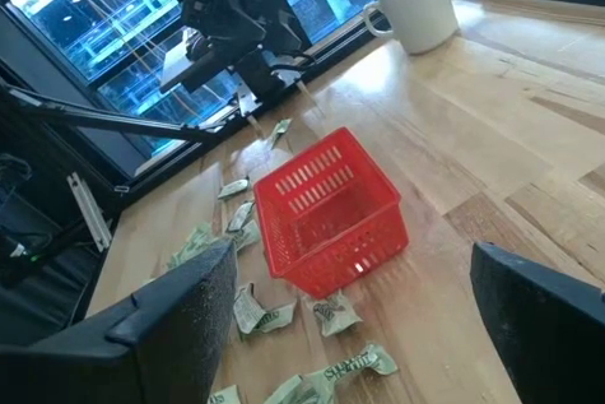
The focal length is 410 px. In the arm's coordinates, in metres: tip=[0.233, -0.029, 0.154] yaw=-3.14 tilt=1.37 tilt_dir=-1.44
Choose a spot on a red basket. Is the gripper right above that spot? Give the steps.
Red basket: pixel (311, 222)
Going straight down, the gripper lands: below the picture
Offset right in the picture ≈ -0.119 m
Offset up in the picture ≈ 0.251 m
Picture right, in the arm's axes = (cos(yaw), sin(yaw)) = (cos(-3.14), sin(-3.14)) = (-1.000, -0.002)
Picture up, in the arm's axes = (-sin(yaw), cos(yaw)) = (0.002, -1.000)
Move = offset right · picture right + offset up · picture up = -0.119 · (-1.000, -0.002) + 0.251 · (0.002, -1.000) = (0.120, -0.251) m
Goal = tip + move = (0.233, -0.029) + (0.120, -0.251) = (0.353, -0.280) m
Distance to move = √(0.120² + (-0.251)²) = 0.278 m
Lined up (within 0.02 m)? 0.278 ≥ 0.02, so no
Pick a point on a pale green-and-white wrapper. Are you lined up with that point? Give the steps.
Pale green-and-white wrapper: pixel (303, 395)
Going straight down, the gripper lands: below the picture
Offset right in the picture ≈ -0.126 m
Offset up in the picture ≈ 0.075 m
Picture right, in the arm's axes = (cos(yaw), sin(yaw)) = (cos(-3.14), sin(-3.14)) = (-1.000, -0.002)
Picture up, in the arm's axes = (-sin(yaw), cos(yaw)) = (0.002, -1.000)
Move = offset right · picture right + offset up · picture up = -0.126 · (-1.000, -0.002) + 0.075 · (0.002, -1.000) = (0.126, -0.075) m
Goal = tip + move = (0.233, -0.029) + (0.126, -0.075) = (0.359, -0.104) m
Distance to move = √(0.126² + (-0.075)²) = 0.147 m
Lined up (within 0.02 m)? 0.147 ≥ 0.02, so no
